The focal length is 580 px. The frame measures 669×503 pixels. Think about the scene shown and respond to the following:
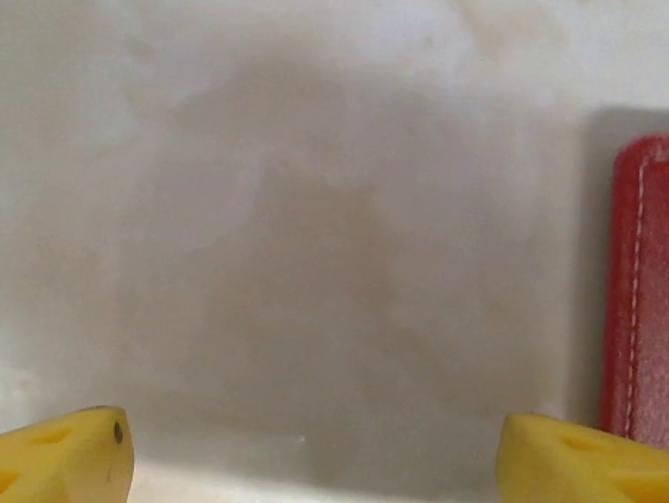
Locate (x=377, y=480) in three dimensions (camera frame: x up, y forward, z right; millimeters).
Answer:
(-42, 109, 8)

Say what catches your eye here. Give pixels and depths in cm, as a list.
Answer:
- tabletop (218,90): 10.0 cm

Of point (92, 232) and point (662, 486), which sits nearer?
point (662, 486)

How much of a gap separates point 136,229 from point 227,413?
39 mm

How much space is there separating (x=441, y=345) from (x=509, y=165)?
33 millimetres

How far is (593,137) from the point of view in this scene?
97 millimetres

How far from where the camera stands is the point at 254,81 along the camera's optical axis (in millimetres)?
99

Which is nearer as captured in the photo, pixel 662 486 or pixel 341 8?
pixel 662 486

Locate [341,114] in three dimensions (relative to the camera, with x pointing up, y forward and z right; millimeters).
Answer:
(24, 99, 1)

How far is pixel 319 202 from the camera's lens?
102mm

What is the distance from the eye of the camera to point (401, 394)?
0.106 metres

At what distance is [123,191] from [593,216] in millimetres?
83

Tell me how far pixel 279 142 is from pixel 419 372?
0.157ft

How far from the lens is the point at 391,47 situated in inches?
3.80

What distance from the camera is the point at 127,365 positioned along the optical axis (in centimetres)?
11.0

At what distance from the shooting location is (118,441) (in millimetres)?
89

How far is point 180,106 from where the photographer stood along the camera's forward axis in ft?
0.331
